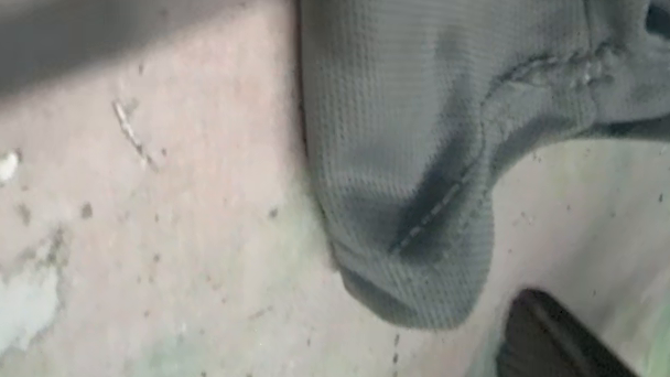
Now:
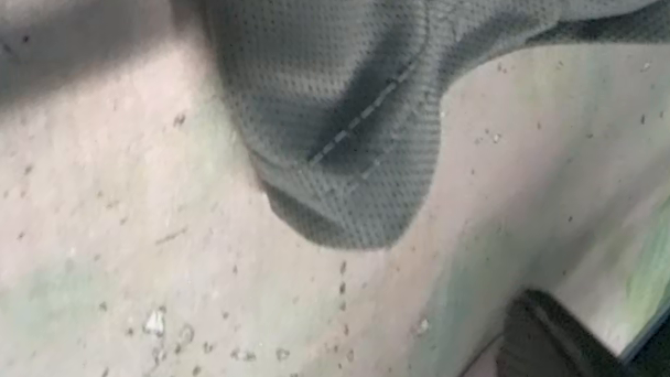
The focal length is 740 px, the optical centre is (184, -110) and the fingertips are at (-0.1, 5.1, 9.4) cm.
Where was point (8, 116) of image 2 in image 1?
[145, 214]
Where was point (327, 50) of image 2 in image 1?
[403, 155]
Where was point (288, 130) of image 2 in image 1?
[371, 225]
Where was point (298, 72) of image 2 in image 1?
[377, 174]
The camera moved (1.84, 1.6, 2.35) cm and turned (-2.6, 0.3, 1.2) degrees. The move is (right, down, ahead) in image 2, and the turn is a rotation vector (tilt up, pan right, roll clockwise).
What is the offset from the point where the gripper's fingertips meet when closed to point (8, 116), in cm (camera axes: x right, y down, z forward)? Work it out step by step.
Match in image 1: (145, 214)
Lens distortion: small
With the camera's turn undone = (145, 214) rotated by (2.6, -0.3, -1.2) degrees = (148, 176)
Disparity in x = 148 - 8 = 140 px
Pixels from centre = 148 - 184 = -36 px
Depth = (focal length · move right - pixels from centre · move ahead) / disparity = (740 · 1.84 - (-36) · 2.35) / 140 = (1361.6 - (-84.6)) / 140 = 1446.2 / 140 = 10.3 cm
Right of the camera ≈ -2.4 cm
Down from the camera ≈ 2.9 cm
From the fingertips = (right, down, depth) - fingertips = (-2.4, 2.9, 10.3) - (-0.1, 5.1, 9.4) = (-2.3, -2.2, 0.9) cm
Between the fingers? no
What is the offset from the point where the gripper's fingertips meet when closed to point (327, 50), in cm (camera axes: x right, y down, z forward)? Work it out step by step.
Match in image 1: (403, 155)
Lens distortion: small
With the camera's turn undone = (403, 155) rotated by (2.6, -0.3, -1.2) degrees = (401, 113)
Disparity in x = 401 - 327 = 74 px
Pixels from centre = 401 - 184 = 217 px
Depth = (focal length · move right - pixels from centre · move ahead) / disparity = (740 · 1.84 - 217 · 2.35) / 74 = (1361.6 - 509.95) / 74 = 851.65 / 74 = 11.5 cm
Right of the camera ≈ 2.2 cm
Down from the camera ≈ 2.3 cm
From the fingertips = (right, down, depth) - fingertips = (2.2, 2.3, 11.5) - (-0.1, 5.1, 9.4) = (2.3, -2.8, 2.1) cm
Between the fingers? no
